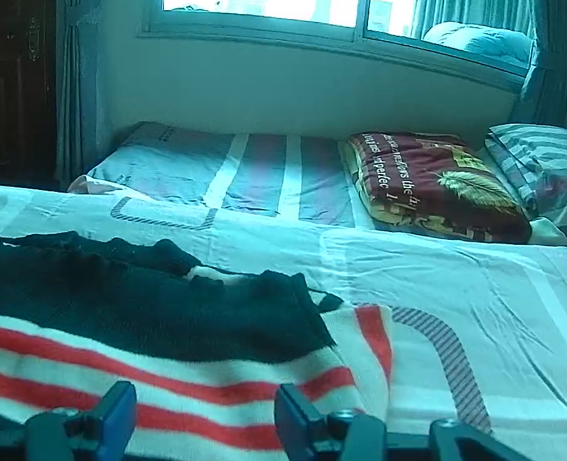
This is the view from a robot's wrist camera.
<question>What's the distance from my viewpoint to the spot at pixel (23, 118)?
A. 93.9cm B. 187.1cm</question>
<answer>B</answer>
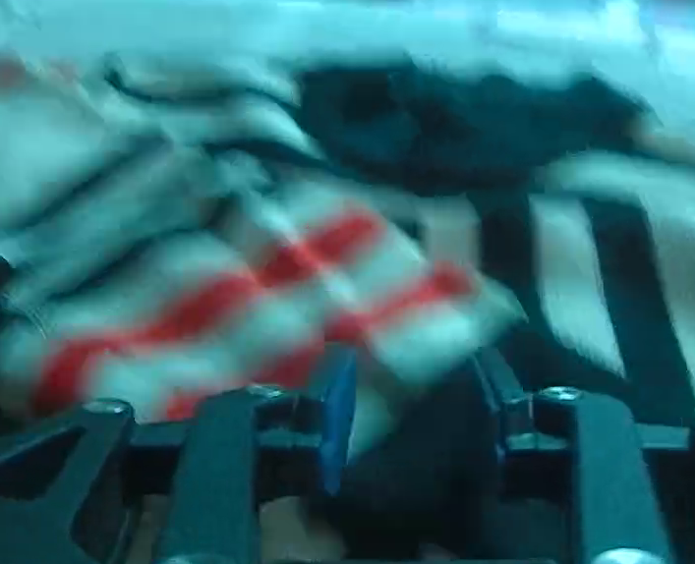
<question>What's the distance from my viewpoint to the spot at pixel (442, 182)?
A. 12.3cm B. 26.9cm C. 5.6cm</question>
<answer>B</answer>
